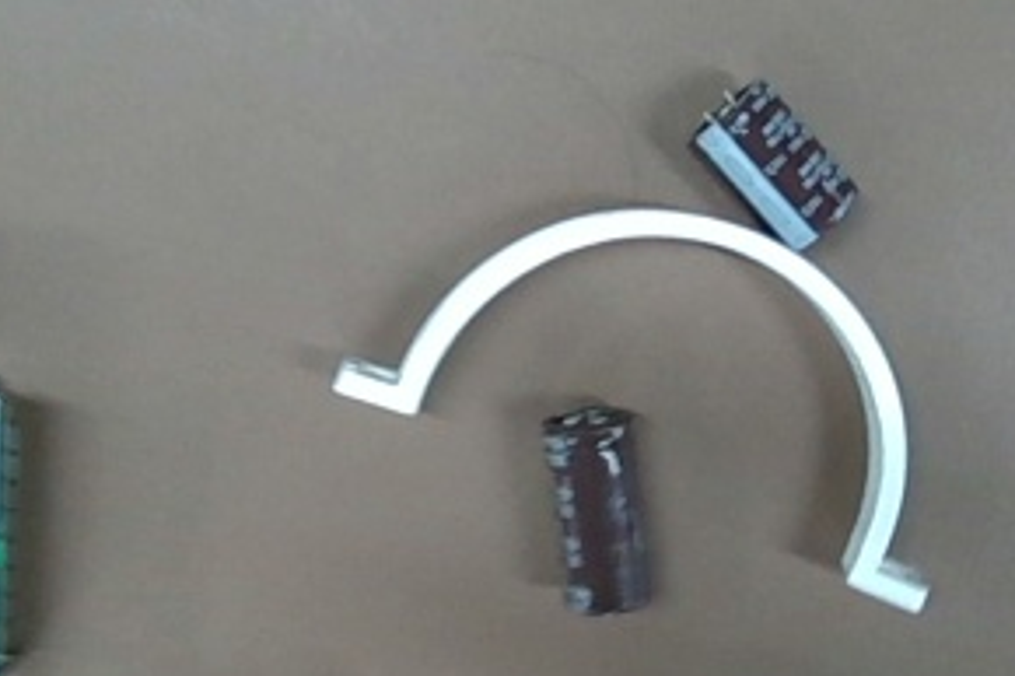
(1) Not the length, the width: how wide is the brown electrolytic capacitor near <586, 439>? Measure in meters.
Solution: Approx. 0.026 m
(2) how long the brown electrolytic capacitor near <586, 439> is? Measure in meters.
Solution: Approx. 0.067 m
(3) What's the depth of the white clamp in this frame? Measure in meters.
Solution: Approx. 0.415 m
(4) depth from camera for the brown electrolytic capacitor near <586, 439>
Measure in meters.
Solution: Approx. 0.423 m
